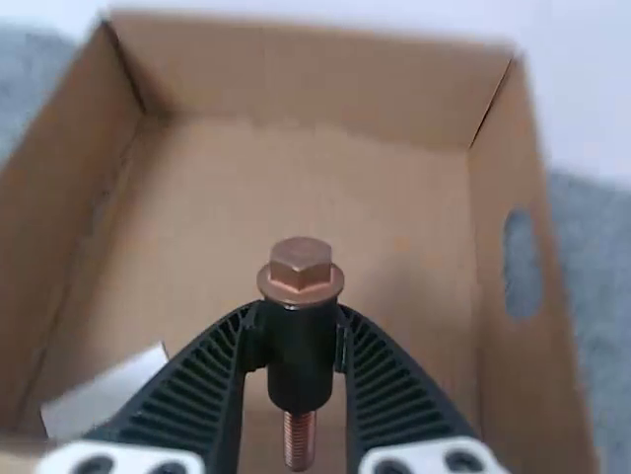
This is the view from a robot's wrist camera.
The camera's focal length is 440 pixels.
Give me the depth of point (122, 255).
[A] 131mm
[B] 214mm
Answer: B
Give me the depth of point (324, 189).
[A] 158mm
[B] 239mm
[C] 362mm
Answer: B
Give me the depth of point (403, 421).
[A] 85mm
[B] 150mm
[C] 467mm
[D] 265mm
Answer: A
